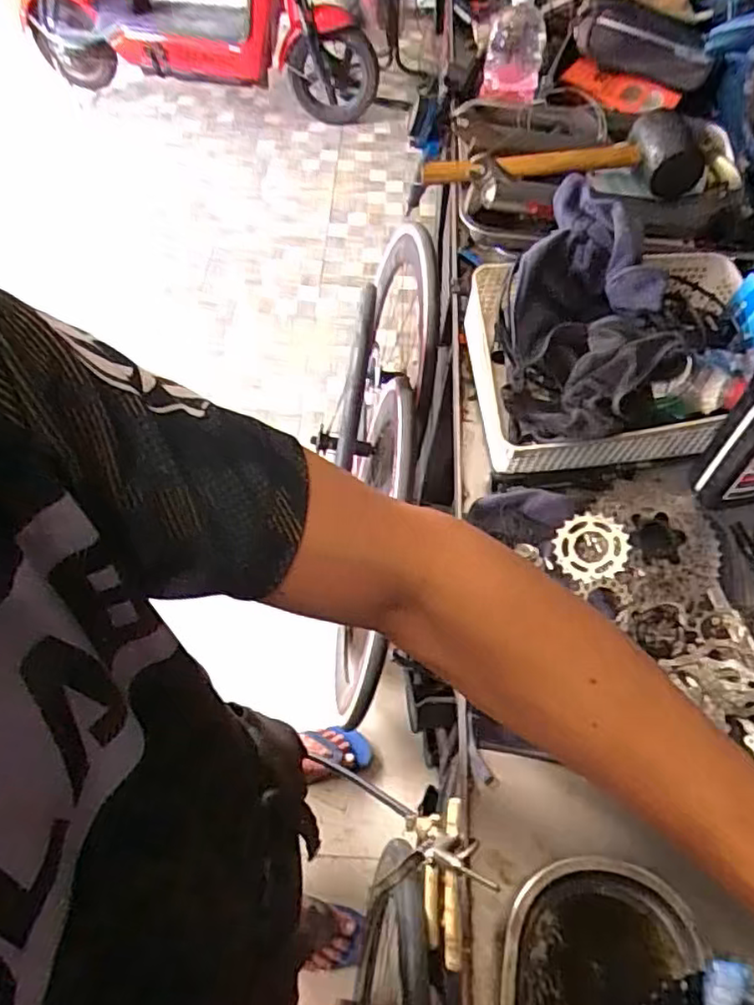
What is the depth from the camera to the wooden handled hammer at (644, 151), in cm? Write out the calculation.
Edges: (422, 163), (704, 162)
Actual size across the line of sight: about 35.2 cm
Apparent size = sqrt((704 - 422)^2 + (163 - 162)^2) = 282 px
Focal length: about 630 px
Distance = focal length * actual size / apparent size = 630 * 35.2 / 282 = 78.6 cm
